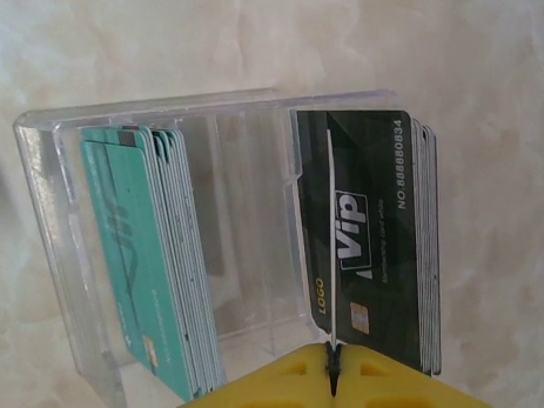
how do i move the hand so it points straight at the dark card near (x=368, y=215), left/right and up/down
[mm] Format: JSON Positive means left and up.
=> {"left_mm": -11, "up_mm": 2}
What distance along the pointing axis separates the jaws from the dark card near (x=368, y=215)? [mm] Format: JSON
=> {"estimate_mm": 63}
